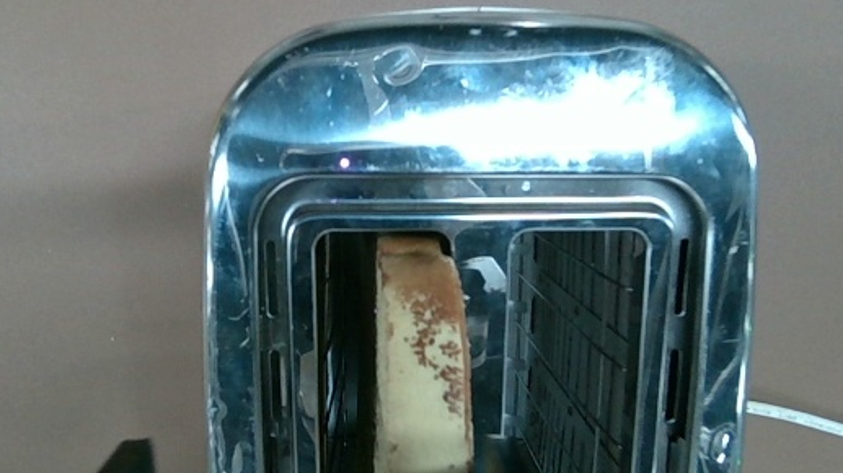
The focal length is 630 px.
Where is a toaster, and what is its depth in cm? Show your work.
Position in the image: (573, 154)
Opposite edges: (206, 311), (749, 311)
Size in pixels = 749 - 206 = 543 px
Physical size: about 14.7 cm
Depth = focal length * physical size / size in pixels = 630 * 14.7 / 543 = 17.1 cm
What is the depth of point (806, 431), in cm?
36.2
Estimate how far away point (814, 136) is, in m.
0.336
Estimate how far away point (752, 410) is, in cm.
36.0
